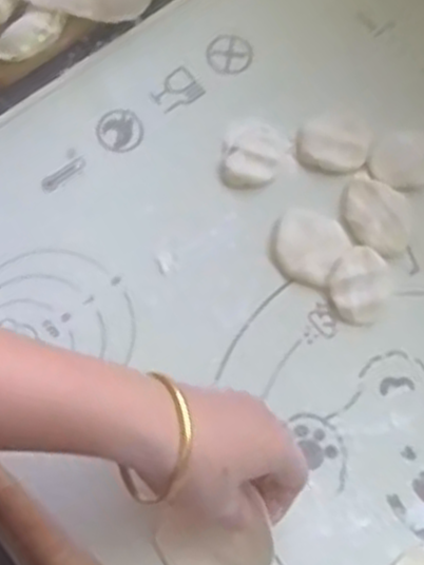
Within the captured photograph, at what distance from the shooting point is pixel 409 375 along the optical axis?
0.515 meters

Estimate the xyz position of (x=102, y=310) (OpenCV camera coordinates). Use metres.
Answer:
(-0.066, 0.017, 0.509)

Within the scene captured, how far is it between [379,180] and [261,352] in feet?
0.444

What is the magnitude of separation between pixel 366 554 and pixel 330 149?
24.2cm

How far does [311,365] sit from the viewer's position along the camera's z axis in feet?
1.671

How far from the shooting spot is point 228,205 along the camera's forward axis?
1.747 feet

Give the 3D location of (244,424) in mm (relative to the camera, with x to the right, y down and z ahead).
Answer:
(15, 66, 406)

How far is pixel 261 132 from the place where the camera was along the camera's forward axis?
54.7cm

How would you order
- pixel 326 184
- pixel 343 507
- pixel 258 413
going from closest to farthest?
pixel 258 413, pixel 343 507, pixel 326 184

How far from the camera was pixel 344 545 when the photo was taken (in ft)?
1.582

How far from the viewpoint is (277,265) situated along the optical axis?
1.716ft

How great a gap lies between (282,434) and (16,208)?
22.1 centimetres

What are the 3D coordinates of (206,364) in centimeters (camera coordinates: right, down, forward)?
(-0.4, 4.8, 50.4)

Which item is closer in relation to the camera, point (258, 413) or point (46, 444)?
point (46, 444)

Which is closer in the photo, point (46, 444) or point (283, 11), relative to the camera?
point (46, 444)

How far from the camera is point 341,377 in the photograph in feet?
1.669

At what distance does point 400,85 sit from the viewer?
1.857 ft

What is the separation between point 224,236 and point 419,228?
0.121 metres

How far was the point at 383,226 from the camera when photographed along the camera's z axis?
0.534m

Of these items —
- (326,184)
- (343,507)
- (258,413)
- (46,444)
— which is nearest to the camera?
(46,444)

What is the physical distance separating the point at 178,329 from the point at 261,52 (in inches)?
7.84

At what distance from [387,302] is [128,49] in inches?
9.32

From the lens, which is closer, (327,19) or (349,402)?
(349,402)
